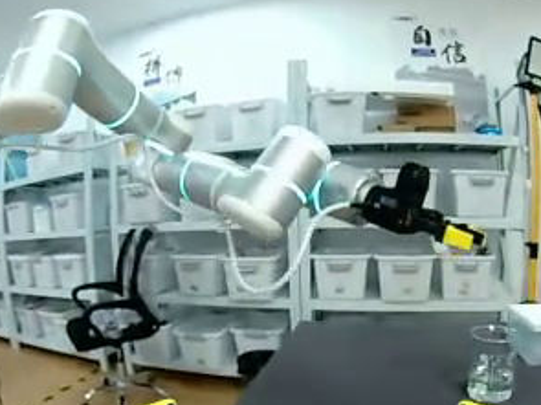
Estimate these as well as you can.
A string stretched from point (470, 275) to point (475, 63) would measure 1.43 m.
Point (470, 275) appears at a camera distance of 1.68 m.
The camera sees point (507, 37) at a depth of 2.12 m.
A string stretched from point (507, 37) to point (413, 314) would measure 1.97 m.
